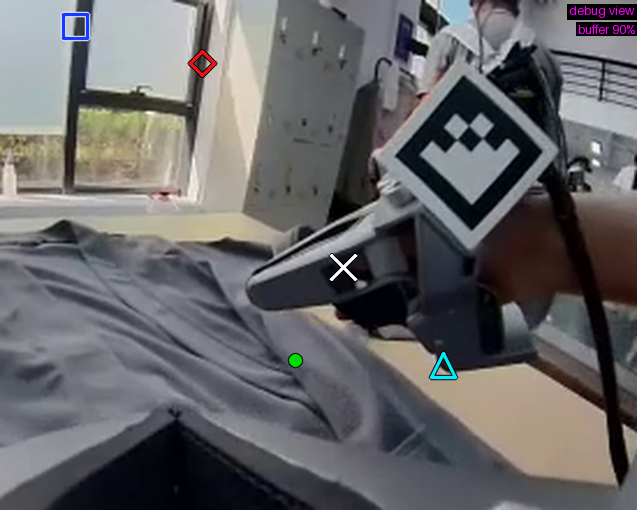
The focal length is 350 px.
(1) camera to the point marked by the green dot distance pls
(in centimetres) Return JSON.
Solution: {"answer_cm": 34.3}
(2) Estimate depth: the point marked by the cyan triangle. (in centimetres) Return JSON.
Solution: {"answer_cm": 22.6}
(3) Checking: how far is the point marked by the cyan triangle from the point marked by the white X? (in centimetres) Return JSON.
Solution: {"answer_cm": 8.8}
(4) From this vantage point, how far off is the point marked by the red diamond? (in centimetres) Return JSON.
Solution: {"answer_cm": 222.6}
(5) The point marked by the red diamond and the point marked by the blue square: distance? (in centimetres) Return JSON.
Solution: {"answer_cm": 93.4}
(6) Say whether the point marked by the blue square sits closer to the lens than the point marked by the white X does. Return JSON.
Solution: {"answer": false}
